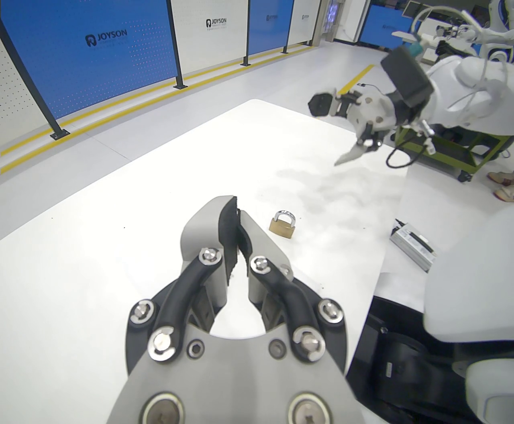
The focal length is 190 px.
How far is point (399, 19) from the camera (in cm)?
390.8
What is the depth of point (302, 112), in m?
2.125
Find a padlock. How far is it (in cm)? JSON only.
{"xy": [283, 225], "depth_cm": 34.6}
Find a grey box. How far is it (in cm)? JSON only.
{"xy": [413, 244], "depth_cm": 110.5}
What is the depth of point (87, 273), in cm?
30.2
